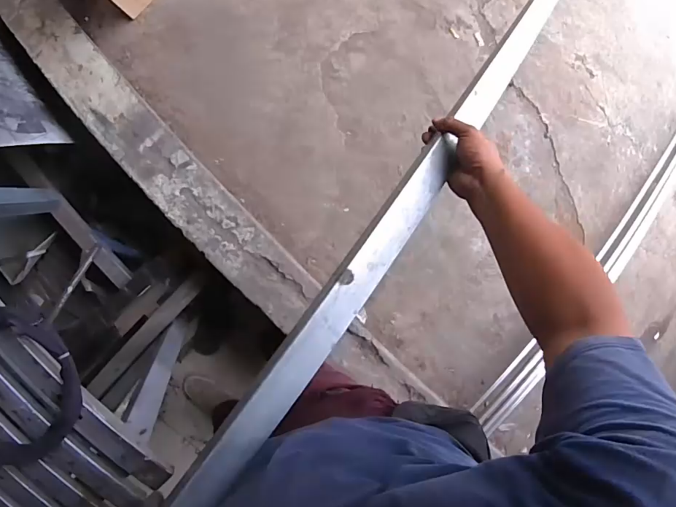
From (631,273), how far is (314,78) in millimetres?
1424

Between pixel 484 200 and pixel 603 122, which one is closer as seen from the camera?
pixel 484 200

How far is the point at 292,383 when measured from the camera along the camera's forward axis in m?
0.516

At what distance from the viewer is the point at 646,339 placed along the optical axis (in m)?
1.589

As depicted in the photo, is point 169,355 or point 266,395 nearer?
point 266,395

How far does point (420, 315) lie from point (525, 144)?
0.649 metres

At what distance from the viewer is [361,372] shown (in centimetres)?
114.5

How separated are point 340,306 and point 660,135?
180.6 cm

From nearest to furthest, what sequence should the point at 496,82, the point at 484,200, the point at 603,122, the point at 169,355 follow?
the point at 484,200
the point at 496,82
the point at 169,355
the point at 603,122

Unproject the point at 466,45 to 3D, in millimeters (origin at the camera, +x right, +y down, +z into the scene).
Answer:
(398, -643, 1249)

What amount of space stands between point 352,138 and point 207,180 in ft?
1.335

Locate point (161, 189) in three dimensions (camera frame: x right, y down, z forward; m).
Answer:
(-0.418, -0.146, 0.995)

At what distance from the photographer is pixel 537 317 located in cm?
45.9

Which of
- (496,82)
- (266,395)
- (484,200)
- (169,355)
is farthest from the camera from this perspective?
(169,355)

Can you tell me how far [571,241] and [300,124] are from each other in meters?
0.870

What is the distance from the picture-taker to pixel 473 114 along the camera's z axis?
641 mm

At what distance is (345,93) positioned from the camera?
3.847ft

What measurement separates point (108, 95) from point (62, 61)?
171 millimetres

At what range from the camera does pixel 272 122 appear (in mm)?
1144

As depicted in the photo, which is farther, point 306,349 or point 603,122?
point 603,122

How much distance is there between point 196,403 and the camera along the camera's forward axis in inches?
57.29

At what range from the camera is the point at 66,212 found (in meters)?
1.111

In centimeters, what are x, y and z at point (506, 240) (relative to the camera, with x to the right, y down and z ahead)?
(20.2, -1.3, 51.3)
